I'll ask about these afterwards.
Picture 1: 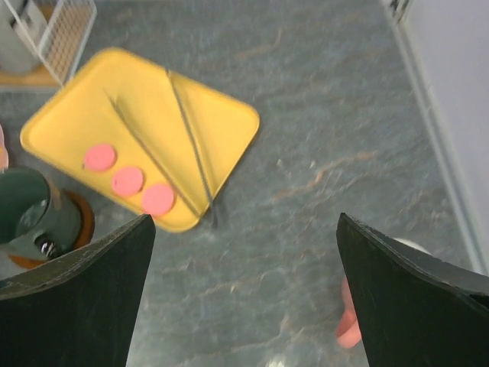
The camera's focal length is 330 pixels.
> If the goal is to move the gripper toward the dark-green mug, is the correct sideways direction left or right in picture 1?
left
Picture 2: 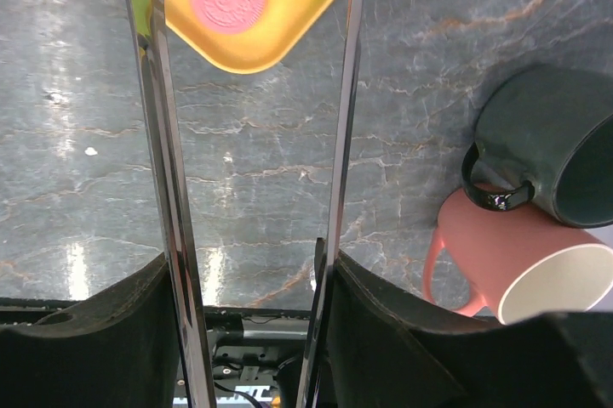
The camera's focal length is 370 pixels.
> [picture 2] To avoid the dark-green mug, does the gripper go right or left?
left
